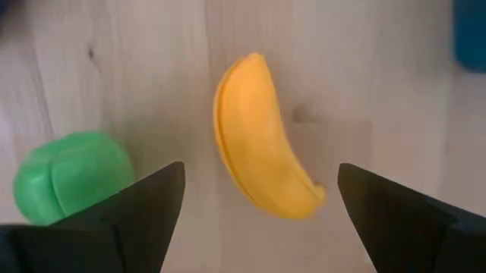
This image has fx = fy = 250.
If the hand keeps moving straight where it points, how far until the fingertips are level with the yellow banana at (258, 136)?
0.015 meters
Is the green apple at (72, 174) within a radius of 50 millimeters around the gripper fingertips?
no
